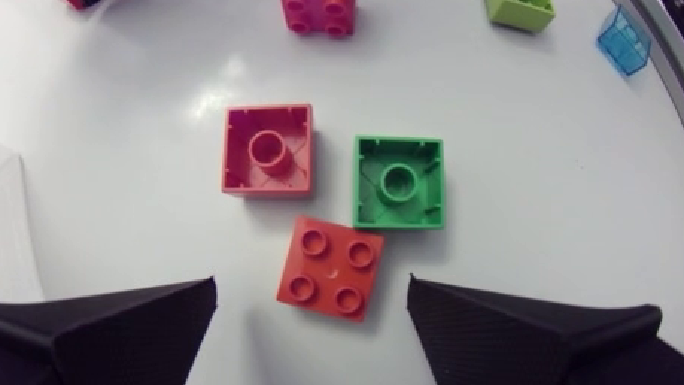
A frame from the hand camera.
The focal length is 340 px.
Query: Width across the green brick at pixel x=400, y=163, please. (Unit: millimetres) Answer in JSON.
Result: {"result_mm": 32}
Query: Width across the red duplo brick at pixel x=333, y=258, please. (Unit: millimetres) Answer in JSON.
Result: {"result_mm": 31}
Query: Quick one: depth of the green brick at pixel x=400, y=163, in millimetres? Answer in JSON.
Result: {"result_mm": 123}
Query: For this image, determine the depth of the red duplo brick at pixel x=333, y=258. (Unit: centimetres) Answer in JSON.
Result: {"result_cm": 11.6}
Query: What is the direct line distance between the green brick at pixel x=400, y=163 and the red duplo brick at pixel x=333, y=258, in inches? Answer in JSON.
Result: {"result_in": 1.7}
